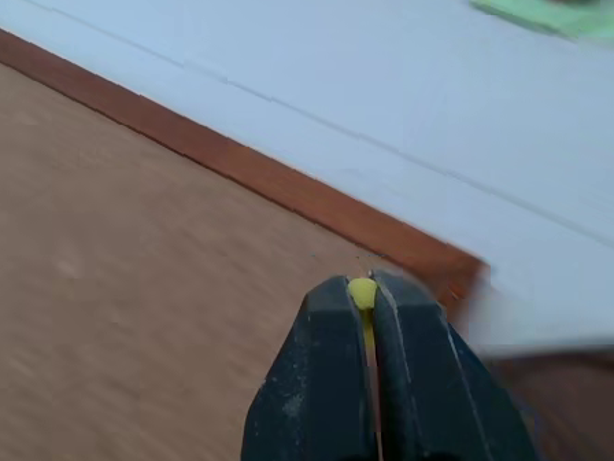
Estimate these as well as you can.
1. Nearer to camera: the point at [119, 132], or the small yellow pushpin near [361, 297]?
the small yellow pushpin near [361, 297]
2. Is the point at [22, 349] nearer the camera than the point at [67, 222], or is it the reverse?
the point at [22, 349]
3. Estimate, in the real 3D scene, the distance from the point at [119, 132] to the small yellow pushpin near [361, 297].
about 16.6 cm
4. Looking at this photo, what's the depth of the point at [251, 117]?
about 25.7 cm
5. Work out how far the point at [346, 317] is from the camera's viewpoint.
about 7.7 cm
